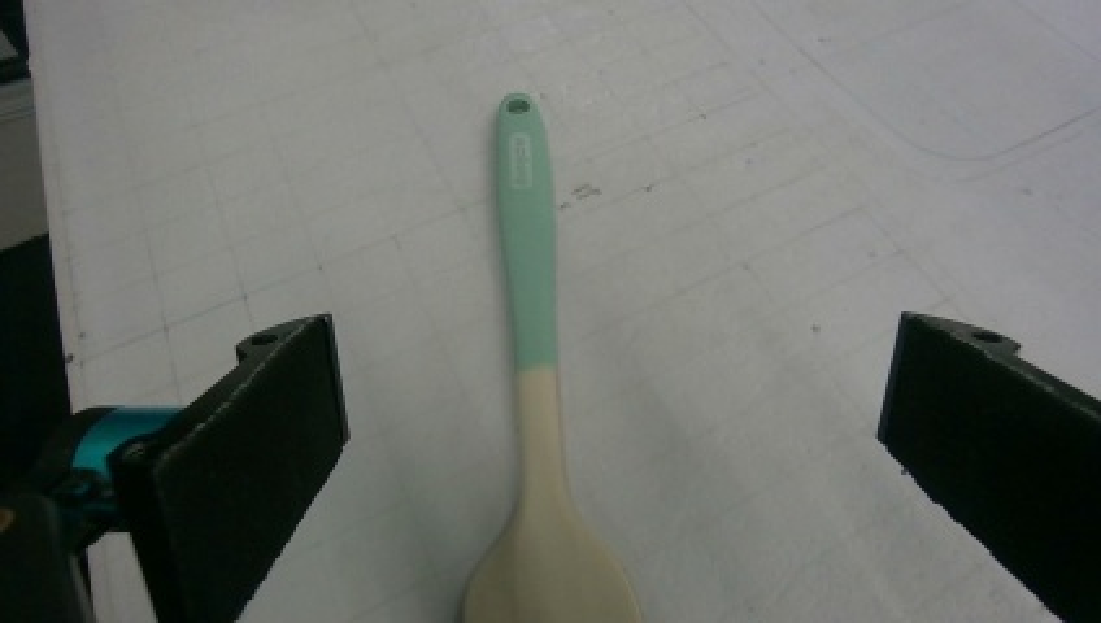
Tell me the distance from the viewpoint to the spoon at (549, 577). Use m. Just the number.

0.135

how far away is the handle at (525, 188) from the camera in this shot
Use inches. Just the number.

7.5

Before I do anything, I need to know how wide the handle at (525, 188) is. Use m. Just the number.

0.017

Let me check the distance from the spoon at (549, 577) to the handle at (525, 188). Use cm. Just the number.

11.9

